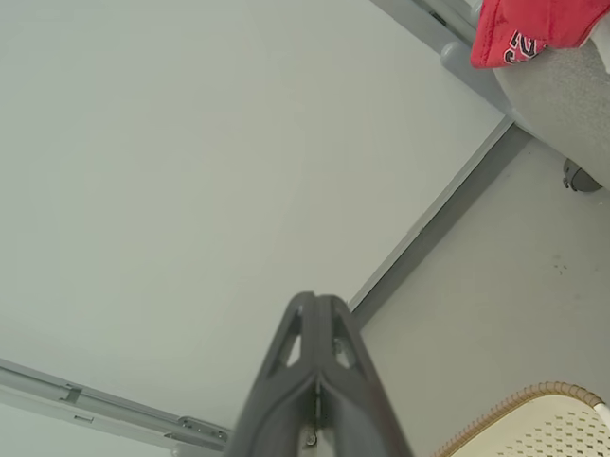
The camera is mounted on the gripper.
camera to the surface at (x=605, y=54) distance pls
282 mm

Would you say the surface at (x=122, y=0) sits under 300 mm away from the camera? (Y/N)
N

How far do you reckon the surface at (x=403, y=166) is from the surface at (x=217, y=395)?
671 mm

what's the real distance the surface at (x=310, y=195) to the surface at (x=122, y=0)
403 mm

